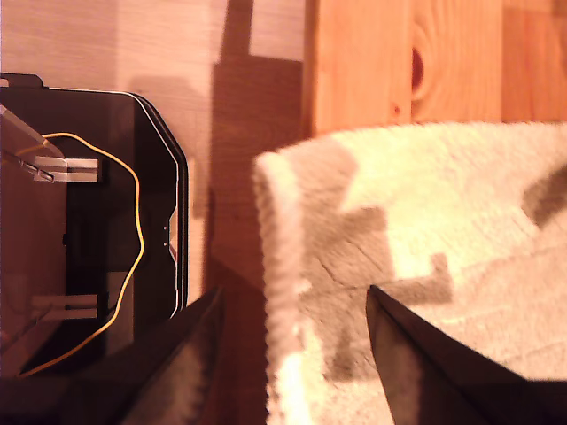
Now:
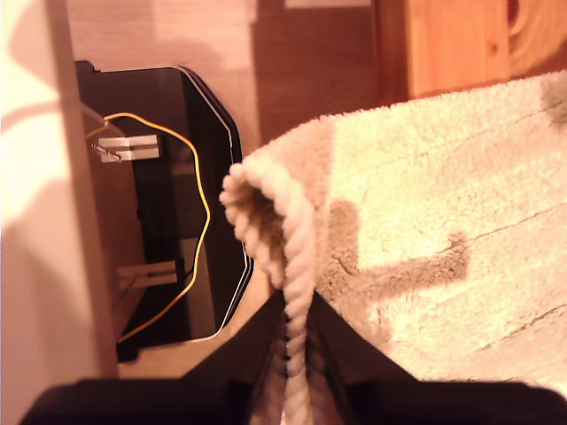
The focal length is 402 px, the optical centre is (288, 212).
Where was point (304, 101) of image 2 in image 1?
[258, 145]
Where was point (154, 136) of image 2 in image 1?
[95, 161]
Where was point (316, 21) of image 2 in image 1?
[278, 72]
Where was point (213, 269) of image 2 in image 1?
[139, 306]
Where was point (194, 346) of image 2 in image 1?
hidden
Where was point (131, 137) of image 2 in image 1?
[70, 159]
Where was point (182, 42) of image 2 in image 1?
[141, 71]
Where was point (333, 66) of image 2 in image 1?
[290, 116]
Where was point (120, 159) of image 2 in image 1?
[53, 180]
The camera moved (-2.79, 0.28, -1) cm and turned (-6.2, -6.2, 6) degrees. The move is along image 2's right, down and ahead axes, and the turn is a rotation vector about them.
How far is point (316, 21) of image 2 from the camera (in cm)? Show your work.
Same point in image 1: (278, 72)
Lens distortion: small
Corrected for the turn = (278, 72) rotated by (6.2, 6.2, -6) degrees = (304, 21)
Disparity in x = 304 - 316 = -12 px
Pixels from centre = 304 - 288 = 16 px
Depth = (focal length * move right - pixels from centre * move ahead) / disparity = (402 * (-2.79) - 16 * (-1)) / (-12) = (-1121.58 - (-16)) / (-12) = -1105.58 / (-12) = 92.1 cm
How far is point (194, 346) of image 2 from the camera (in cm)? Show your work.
Same point in image 1: hidden, so can't triangulate
Depth: about 86.2 cm
